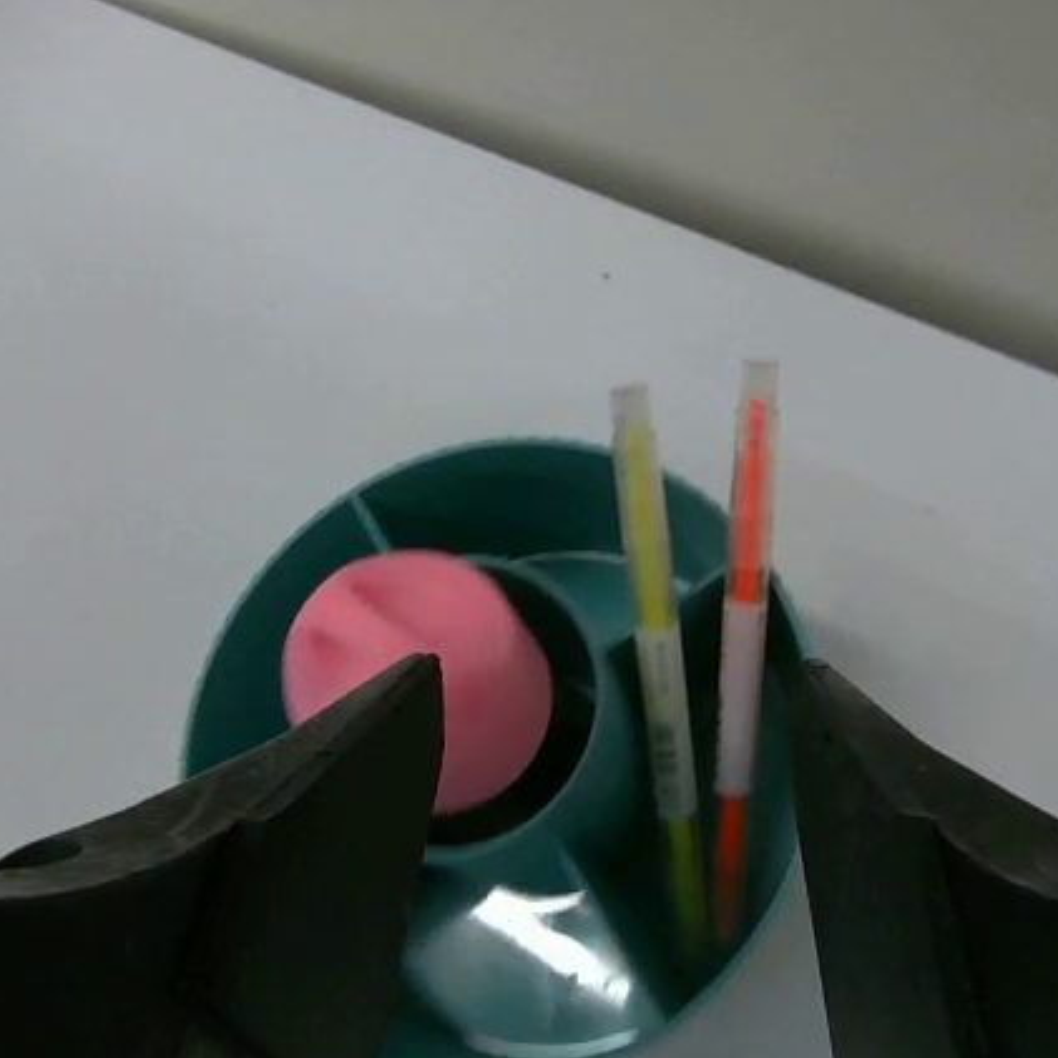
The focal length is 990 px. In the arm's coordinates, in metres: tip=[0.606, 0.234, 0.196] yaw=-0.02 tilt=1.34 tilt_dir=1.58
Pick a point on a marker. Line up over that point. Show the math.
Marker: pixel (737, 772)
Going straight down, the gripper lands at: (669, 790)
Offset right in the picture ≈ 0.014 m
Offset up in the picture ≈ 0.005 m
Picture right, in the arm's axes = (cos(yaw), sin(yaw)) = (cos(-0.02), sin(-0.02)) = (1.000, -0.020)
Picture up, in the arm's axes = (-sin(yaw), cos(yaw)) = (0.020, 1.000)
Move = offset right · picture right + offset up · picture up = 0.014 · (1.000, -0.020) + 0.005 · (0.020, 1.000) = (0.014, 0.005) m
Target = tip + move = (0.606, 0.234) + (0.014, 0.005) = (0.620, 0.239) m
Distance to move = √(0.014² + 0.005²) = 0.015 m
Lined up to begin with (within 0.02 m)? 0.015 < 0.02, so yes
